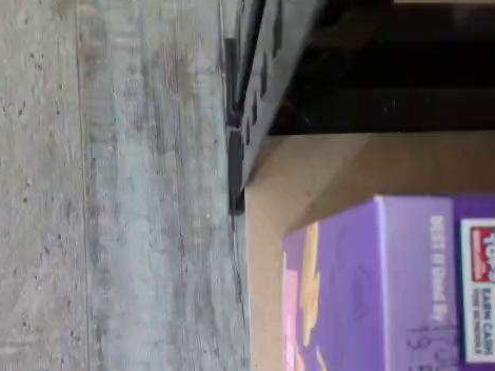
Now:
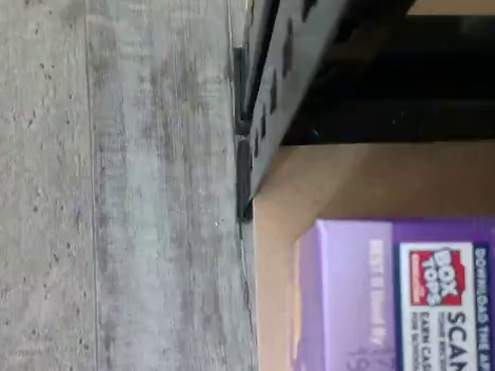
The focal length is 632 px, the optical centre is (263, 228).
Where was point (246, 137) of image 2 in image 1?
[238, 128]
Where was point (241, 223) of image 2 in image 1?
[233, 215]
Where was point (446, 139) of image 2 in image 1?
[438, 129]
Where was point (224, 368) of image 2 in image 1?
[217, 360]
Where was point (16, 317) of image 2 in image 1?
[6, 309]
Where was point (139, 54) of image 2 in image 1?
[130, 44]
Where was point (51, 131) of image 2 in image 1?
[41, 121]
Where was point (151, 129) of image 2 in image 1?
[142, 120]
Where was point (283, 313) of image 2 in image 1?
[275, 303]
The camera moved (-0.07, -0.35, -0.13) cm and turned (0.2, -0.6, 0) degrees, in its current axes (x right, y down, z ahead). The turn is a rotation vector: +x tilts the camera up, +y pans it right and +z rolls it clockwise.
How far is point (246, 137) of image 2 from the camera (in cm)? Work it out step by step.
In image 1: (238, 128)
Lens distortion: small
Without the rotation = (238, 128) rotated by (-0.2, 0.6, 0) degrees = (245, 130)
Shift in y = 130 - 137 = -7 px, too small to triangulate
Depth ≈ 38.4 cm
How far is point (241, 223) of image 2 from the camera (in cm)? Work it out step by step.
In image 1: (233, 215)
Lens distortion: small
Without the rotation = (233, 215) rotated by (-0.2, 0.6, 0) degrees = (240, 217)
Shift in y = 217 - 223 = -6 px, too small to triangulate
Depth ≈ 38.5 cm
